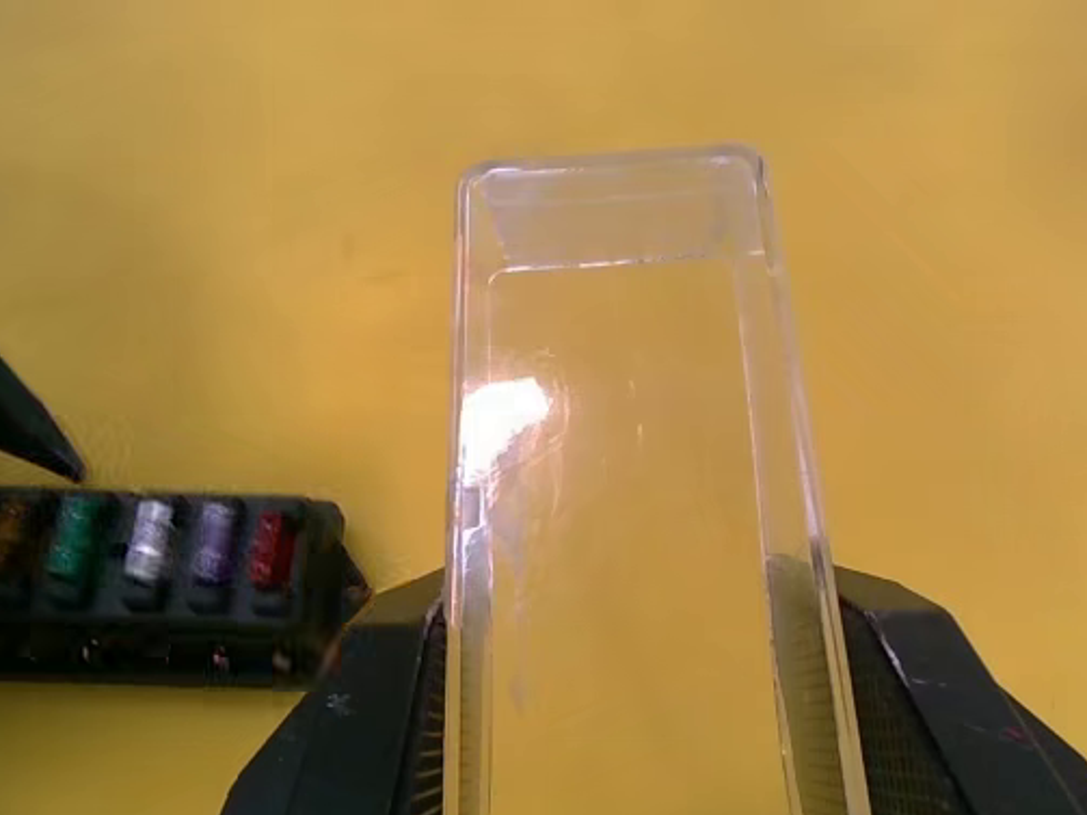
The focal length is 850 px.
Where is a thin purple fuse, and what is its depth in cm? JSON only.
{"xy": [215, 552], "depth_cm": 19.2}
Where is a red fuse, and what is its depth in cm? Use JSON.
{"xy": [273, 550], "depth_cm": 19.2}
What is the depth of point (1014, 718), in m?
0.07
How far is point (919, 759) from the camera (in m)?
0.07
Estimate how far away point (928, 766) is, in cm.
6.3
